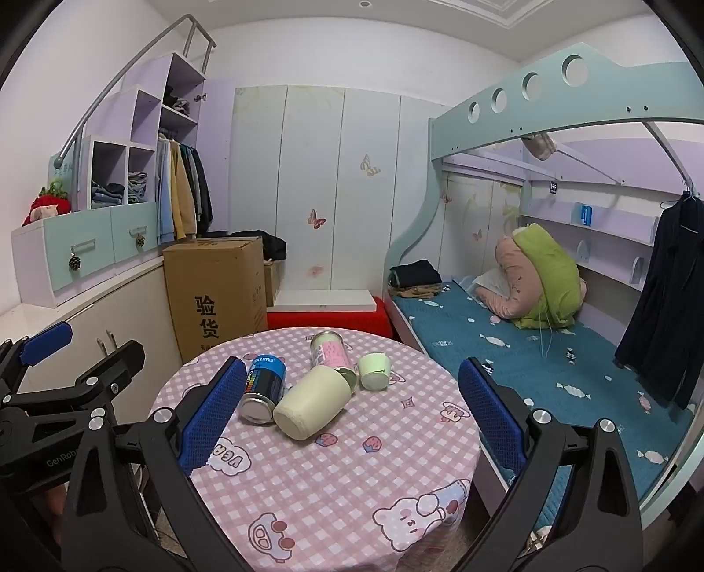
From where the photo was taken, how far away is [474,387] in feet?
0.315

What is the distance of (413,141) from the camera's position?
172.3cm

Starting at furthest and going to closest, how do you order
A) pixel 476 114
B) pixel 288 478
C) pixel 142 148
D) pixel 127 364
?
pixel 476 114, pixel 142 148, pixel 288 478, pixel 127 364

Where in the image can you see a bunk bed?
(550, 352)

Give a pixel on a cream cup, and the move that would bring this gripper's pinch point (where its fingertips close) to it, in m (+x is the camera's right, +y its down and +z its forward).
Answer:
(311, 404), offset (-0.057, 0.130, 0.215)

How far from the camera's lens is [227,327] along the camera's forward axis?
1.209 metres

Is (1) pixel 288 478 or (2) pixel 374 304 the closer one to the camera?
(1) pixel 288 478

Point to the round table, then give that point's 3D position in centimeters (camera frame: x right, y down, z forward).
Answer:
(352, 475), at (0.1, 25.3, 29.0)

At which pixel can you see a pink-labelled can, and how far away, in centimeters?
[331,351], 47.5 centimeters

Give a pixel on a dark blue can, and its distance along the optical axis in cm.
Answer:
[263, 387], 37.0 cm

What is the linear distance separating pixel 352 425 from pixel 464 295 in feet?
5.396

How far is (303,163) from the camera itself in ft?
5.581

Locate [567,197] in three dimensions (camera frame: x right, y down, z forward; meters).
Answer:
(1.541, -0.616, 1.406)

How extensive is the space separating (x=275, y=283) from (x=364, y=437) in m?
1.481

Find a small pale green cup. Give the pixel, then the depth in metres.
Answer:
(374, 371), 0.450 metres

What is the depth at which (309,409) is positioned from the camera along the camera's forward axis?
33.7 centimetres

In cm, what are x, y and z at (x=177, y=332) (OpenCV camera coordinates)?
(-92.5, 25.9, 119.7)

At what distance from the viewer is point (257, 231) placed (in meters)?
1.758

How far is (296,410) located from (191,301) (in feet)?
3.563

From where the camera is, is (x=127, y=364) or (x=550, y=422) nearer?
(x=550, y=422)

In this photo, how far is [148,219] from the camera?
105.3 centimetres

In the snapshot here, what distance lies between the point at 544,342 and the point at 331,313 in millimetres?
1255

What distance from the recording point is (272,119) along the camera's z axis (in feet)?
5.161
